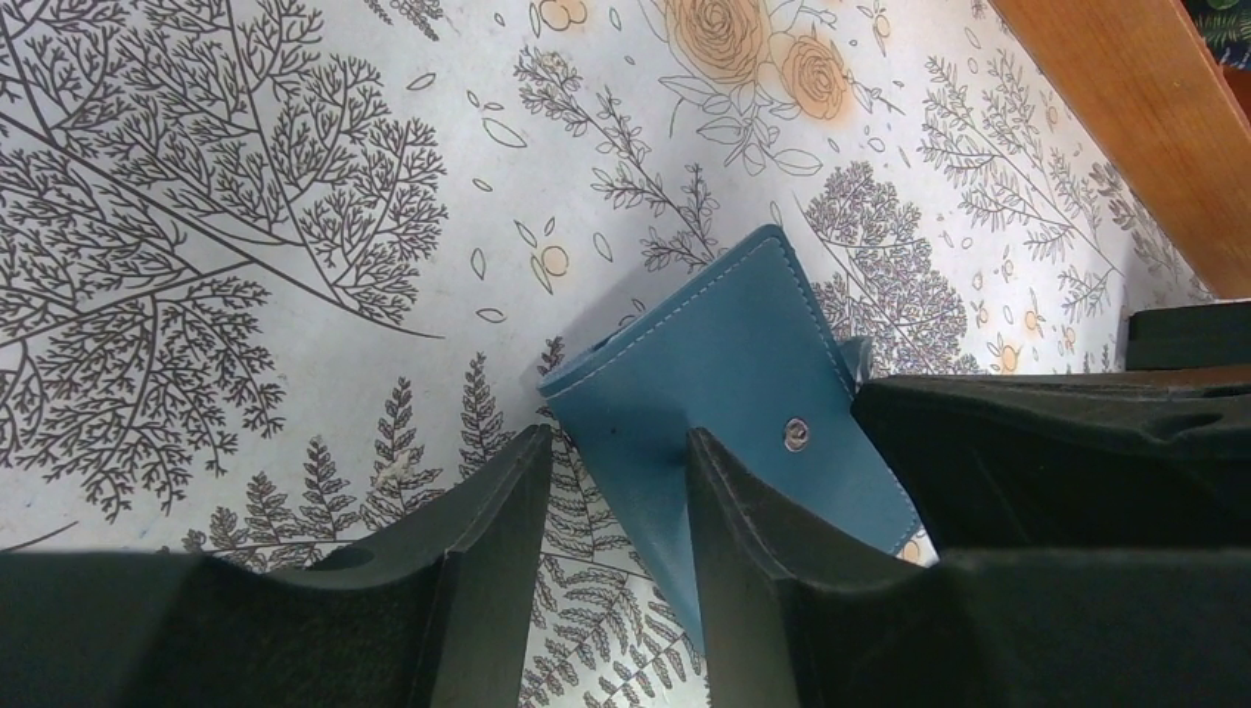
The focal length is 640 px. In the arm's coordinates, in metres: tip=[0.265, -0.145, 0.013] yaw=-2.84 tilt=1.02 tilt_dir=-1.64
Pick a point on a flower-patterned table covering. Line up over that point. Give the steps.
Flower-patterned table covering: pixel (353, 198)
Going straight down, the gripper lands at: (619, 440)
Error right in the image ≈ -0.057 m
Error up in the image ≈ 0.052 m
Image right, in the arm's axes = (cos(yaw), sin(yaw)) = (cos(-2.84), sin(-2.84)) = (-0.955, -0.297)
Image up, in the arm's axes = (-sin(yaw), cos(yaw)) = (0.297, -0.955)
Move = error right · image right + error up · image up = -0.057 · (-0.955, -0.297) + 0.052 · (0.297, -0.955) = (0.070, -0.033) m
Target = tip + move = (0.265, -0.145) + (0.070, -0.033) = (0.335, -0.178) m
Distance to move = √(0.070² + (-0.033)²) = 0.077 m
Lined up already (within 0.02 m)? 0.077 ≥ 0.02, so no
